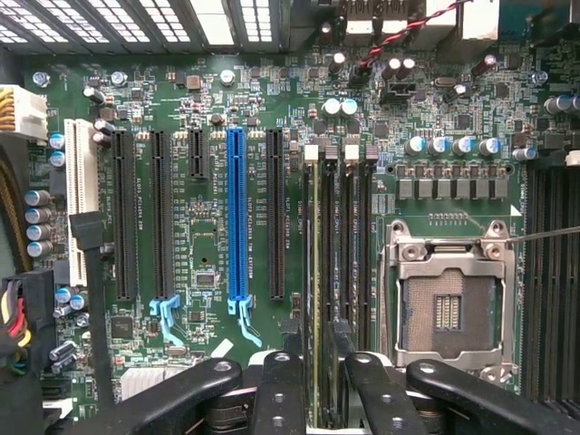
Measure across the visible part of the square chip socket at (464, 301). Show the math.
Actual size ≈ 7.3 cm
Edges: (386, 301), (513, 301)
Size in the image = 513 − 386 = 127 px
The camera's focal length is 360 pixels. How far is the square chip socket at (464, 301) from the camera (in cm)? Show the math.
Depth = focal length × actual size / size in the image = 360 × 7.3 / 127 = 20.7 cm
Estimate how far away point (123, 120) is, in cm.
19.5
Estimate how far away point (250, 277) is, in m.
0.20
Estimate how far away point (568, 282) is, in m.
0.20
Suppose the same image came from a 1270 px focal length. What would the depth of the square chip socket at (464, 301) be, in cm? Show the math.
Depth = focal length × actual size / size in the image = 1270 × 7.3 / 127 = 73.0 cm
